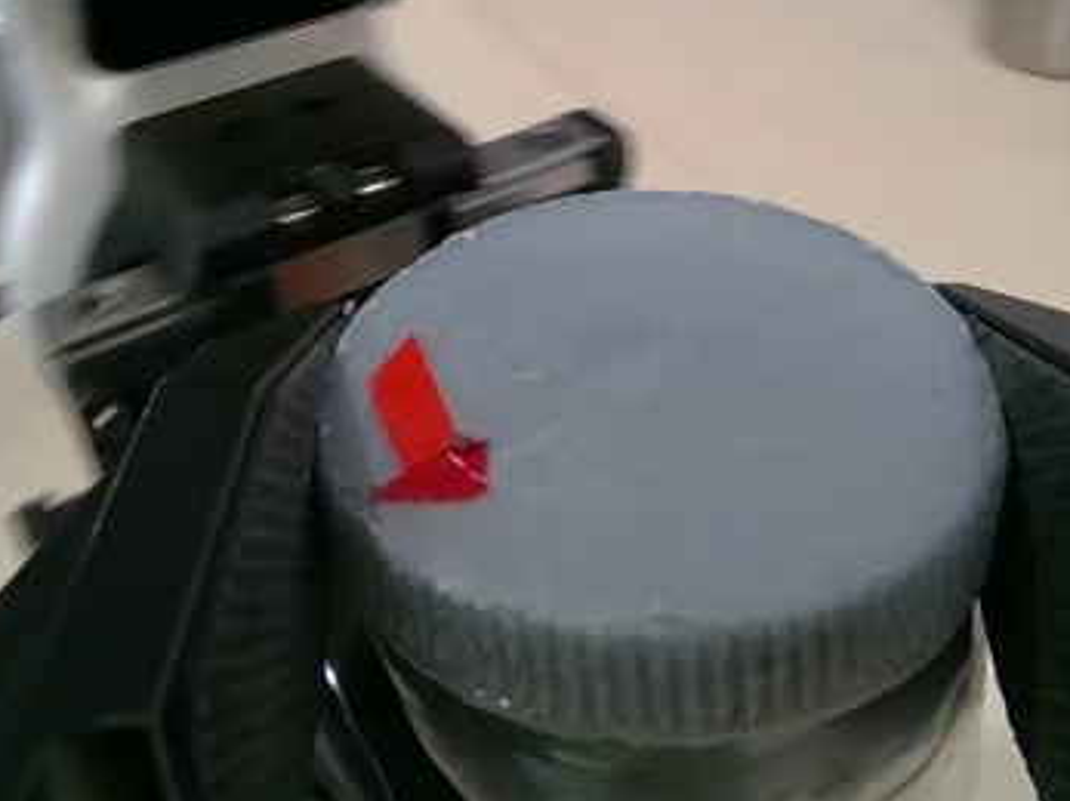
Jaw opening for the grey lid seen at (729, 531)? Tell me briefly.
About 0.044 metres across.
